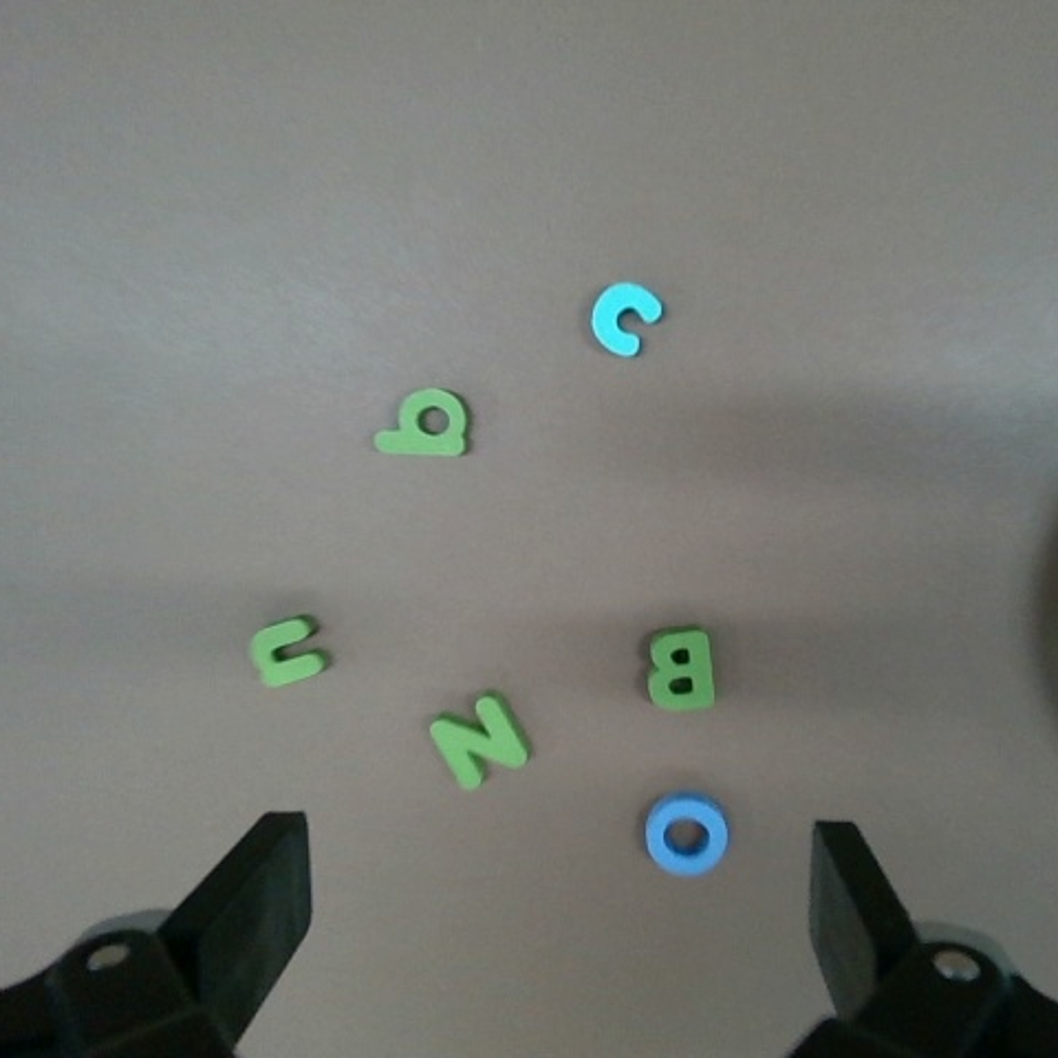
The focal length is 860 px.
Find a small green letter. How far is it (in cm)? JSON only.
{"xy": [679, 682], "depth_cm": 33.7}
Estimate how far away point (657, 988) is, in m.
0.36
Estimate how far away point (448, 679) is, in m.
0.34
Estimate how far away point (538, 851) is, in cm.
35.1
